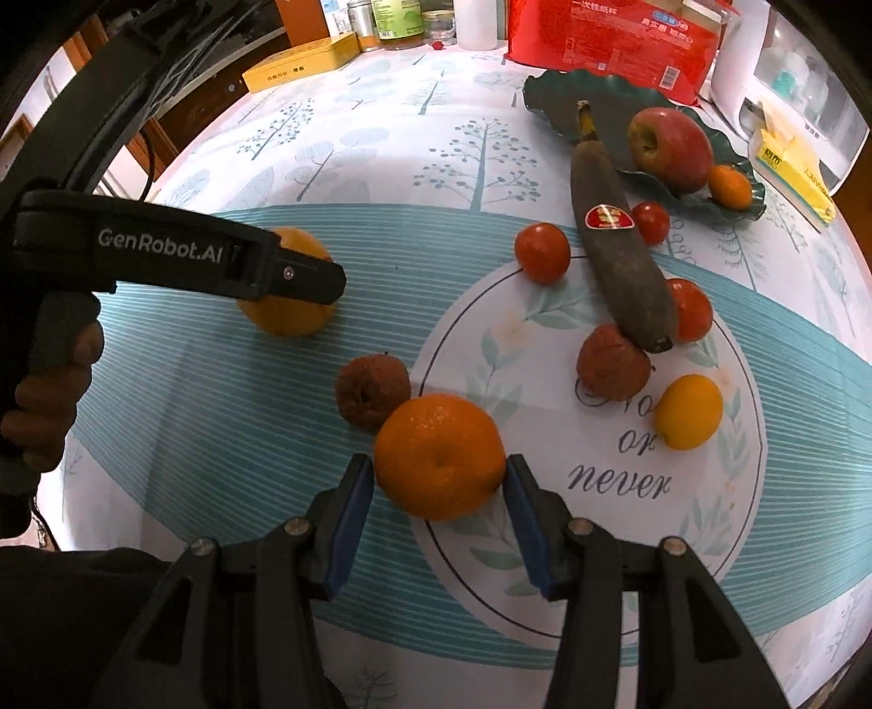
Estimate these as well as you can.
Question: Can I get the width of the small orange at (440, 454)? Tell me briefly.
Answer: The physical width of the small orange at (440, 454) comes out to 4.5 cm.

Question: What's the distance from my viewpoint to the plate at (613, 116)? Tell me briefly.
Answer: Relative to the camera, the plate at (613, 116) sits at a depth of 20.8 cm.

